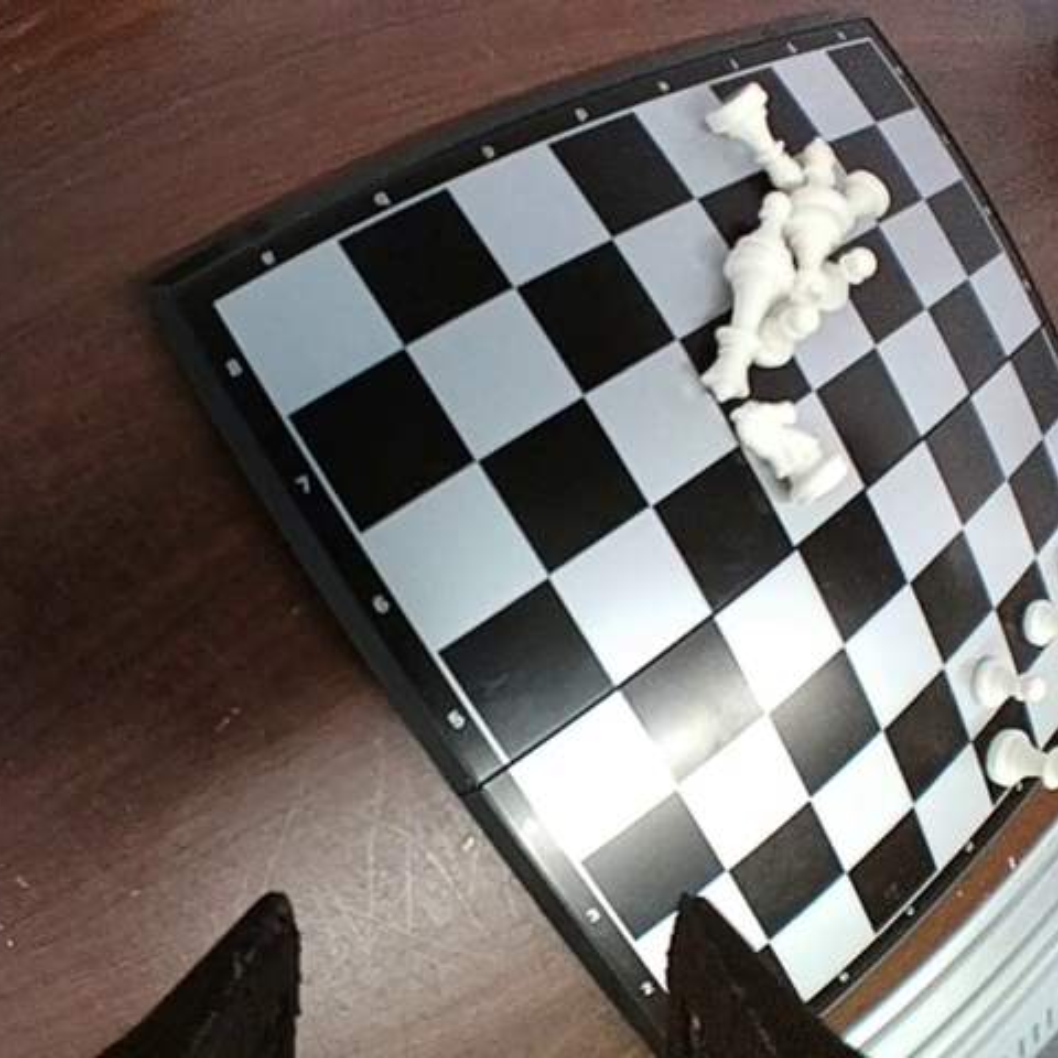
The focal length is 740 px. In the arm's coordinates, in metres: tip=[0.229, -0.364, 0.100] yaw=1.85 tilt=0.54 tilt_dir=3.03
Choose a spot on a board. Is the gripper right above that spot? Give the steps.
Board: pixel (682, 682)
Spot straight below the gripper: (407, 785)
Error right in the image: about 0.067 m
Error up in the image: about 0.027 m
Image right, in the arm's axes = (cos(yaw), sin(yaw)) = (cos(1.85), sin(1.85)) = (-0.276, 0.961)
Image up, in the arm's axes = (-sin(yaw), cos(yaw)) = (-0.961, -0.276)
Move = error right * image right + error up * image up = 0.067 * (-0.276, 0.961) + 0.027 * (-0.961, -0.276) = (-0.044, 0.057) m
Target = tip + move = (0.229, -0.364) + (-0.044, 0.057) = (0.185, -0.307) m
Distance to move = sqrt((-0.044)^2 + 0.057^2) = 0.072 m
Lined up (within 0.02 m)? 0.072 >= 0.02, so no
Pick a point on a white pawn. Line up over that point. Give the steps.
White pawn: pixel (1043, 622)
Spot straight below the gripper: (407, 785)
Error right in the image: about 0.212 m
Error up in the image: about 0.037 m
Image right, in the arm's axes = (cos(yaw), sin(yaw)) = (cos(1.85), sin(1.85)) = (-0.276, 0.961)
Image up, in the arm's axes = (-sin(yaw), cos(yaw)) = (-0.961, -0.276)
Move = error right * image right + error up * image up = 0.212 * (-0.276, 0.961) + 0.037 * (-0.961, -0.276) = (-0.094, 0.194) m
Target = tip + move = (0.229, -0.364) + (-0.094, 0.194) = (0.135, -0.170) m
Distance to move = sqrt((-0.094)^2 + 0.194^2) = 0.216 m
Lined up before moving (within 0.02 m)? 0.216 >= 0.02, so no
